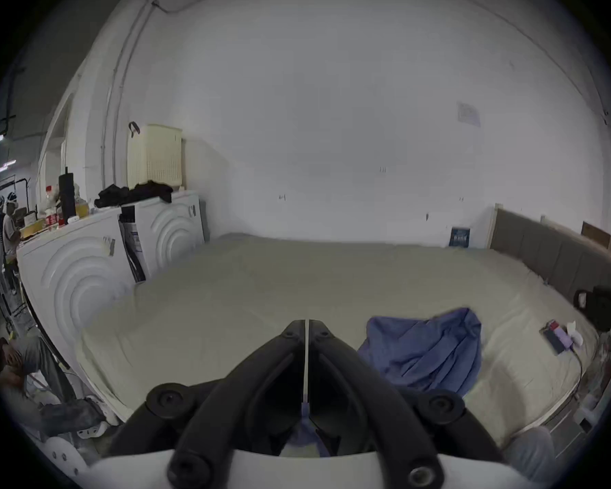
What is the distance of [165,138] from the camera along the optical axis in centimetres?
96.9

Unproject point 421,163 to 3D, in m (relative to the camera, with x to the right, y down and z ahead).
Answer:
(0.735, -0.513, 1.020)

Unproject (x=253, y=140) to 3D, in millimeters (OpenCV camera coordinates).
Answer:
(-348, -694, 1148)

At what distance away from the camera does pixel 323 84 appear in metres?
0.957

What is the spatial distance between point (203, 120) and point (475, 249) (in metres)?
2.173

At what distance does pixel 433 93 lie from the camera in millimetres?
834

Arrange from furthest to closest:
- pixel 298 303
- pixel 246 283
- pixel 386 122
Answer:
pixel 386 122 → pixel 246 283 → pixel 298 303

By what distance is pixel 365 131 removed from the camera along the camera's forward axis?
1023mm

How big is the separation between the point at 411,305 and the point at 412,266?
335 millimetres

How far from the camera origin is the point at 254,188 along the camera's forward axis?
125.5cm

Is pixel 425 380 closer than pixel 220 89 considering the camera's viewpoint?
Yes

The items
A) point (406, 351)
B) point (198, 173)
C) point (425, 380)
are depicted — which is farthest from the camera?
point (198, 173)

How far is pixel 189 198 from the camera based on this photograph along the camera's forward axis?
1.109 metres

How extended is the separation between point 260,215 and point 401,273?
0.961 meters

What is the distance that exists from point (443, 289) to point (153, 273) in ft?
4.461

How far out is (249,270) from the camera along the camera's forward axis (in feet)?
2.641

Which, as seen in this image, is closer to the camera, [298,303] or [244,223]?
[298,303]

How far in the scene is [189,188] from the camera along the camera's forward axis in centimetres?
133.3

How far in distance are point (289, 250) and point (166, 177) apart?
100.9cm

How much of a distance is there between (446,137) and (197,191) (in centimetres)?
183.8

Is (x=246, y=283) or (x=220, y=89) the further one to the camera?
(x=220, y=89)

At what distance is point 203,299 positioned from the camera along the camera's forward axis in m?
0.593

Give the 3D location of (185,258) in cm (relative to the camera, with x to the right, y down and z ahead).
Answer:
(-64.1, 7.4, 91.4)
